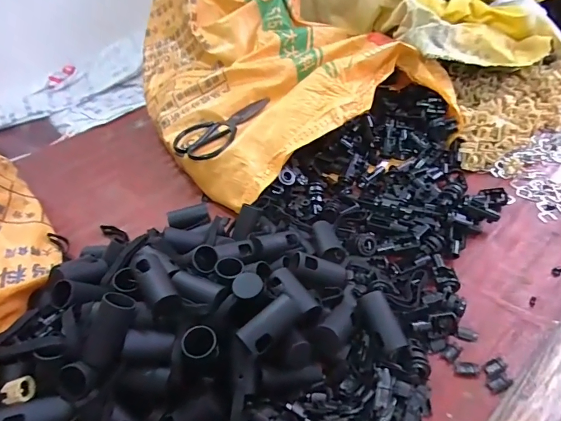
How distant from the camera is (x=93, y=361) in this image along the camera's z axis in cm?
35.8

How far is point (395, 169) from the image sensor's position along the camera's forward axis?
632mm

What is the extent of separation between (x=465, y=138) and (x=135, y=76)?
80.4 centimetres

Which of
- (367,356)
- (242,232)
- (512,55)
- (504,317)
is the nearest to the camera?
(367,356)

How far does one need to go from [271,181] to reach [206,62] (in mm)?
350

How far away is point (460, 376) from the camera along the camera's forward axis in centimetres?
40.6

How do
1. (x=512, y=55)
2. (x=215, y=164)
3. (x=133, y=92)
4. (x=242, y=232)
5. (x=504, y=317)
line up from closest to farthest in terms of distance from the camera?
(x=504, y=317), (x=242, y=232), (x=215, y=164), (x=512, y=55), (x=133, y=92)

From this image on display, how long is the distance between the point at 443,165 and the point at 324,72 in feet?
0.81

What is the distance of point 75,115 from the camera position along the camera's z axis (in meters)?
0.92

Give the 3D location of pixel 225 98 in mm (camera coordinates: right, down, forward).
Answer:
(-101, -203, 701)

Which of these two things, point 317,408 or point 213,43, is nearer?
point 317,408

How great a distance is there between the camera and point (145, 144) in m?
0.80

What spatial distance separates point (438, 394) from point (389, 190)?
299 millimetres

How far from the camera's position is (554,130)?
2.289 feet

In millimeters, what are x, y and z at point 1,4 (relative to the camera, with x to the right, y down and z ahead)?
(-686, -505, 937)

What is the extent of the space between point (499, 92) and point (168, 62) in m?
0.65

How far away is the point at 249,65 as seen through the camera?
2.324 feet

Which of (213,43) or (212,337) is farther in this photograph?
(213,43)

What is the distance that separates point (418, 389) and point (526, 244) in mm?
273

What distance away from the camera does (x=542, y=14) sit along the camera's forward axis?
728 millimetres

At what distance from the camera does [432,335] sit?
16.90 inches

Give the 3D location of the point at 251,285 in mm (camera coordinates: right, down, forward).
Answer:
(-31, 77, 402)

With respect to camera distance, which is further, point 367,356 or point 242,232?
point 242,232
